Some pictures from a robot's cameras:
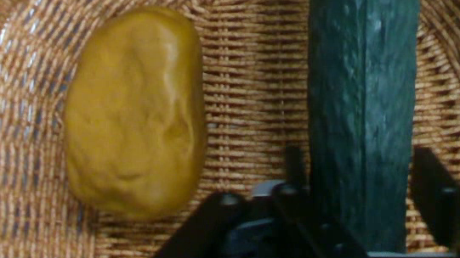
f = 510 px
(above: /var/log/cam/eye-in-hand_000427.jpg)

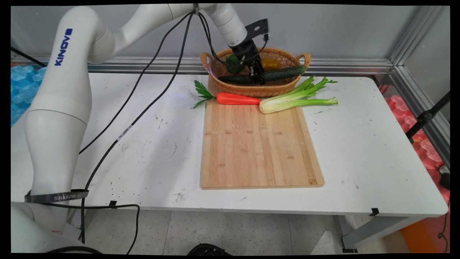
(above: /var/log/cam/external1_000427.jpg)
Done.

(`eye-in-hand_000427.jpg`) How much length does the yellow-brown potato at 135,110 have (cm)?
9 cm
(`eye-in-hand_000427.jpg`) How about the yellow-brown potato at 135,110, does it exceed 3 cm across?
yes
